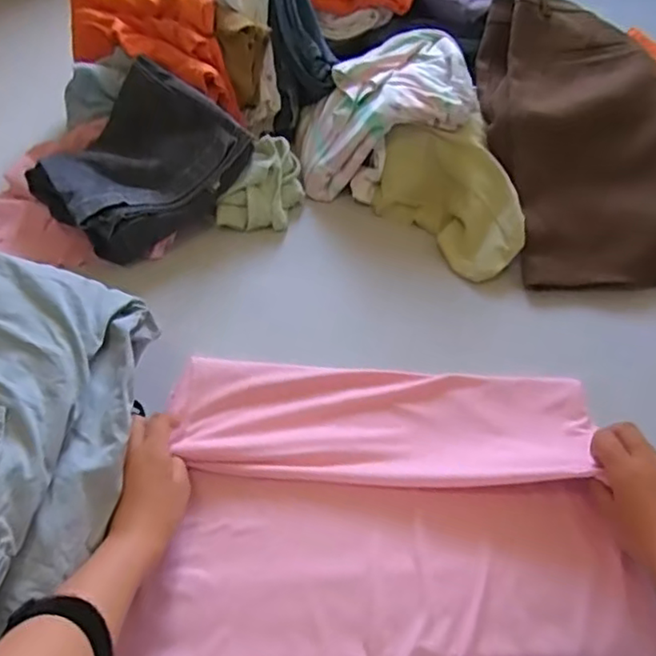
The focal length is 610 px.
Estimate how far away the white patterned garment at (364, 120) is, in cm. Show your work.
Endpoints: (302, 177), (460, 48)
Physical size ≈ 26.4 cm
Apparent size = √((460 − 302)² + (177 − 48)²) = 204 px
Depth = focal length × physical size ÷ apparent size = 610 × 26.4 ÷ 204 = 78.9 cm
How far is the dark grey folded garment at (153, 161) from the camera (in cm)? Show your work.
Endpoints: (232, 118), (97, 255)
Physical size ≈ 23.6 cm
Apparent size = √((232 − 97)² + (255 − 118)²) = 192 px
Depth = focal length × physical size ÷ apparent size = 610 × 23.6 ÷ 192 = 75.0 cm
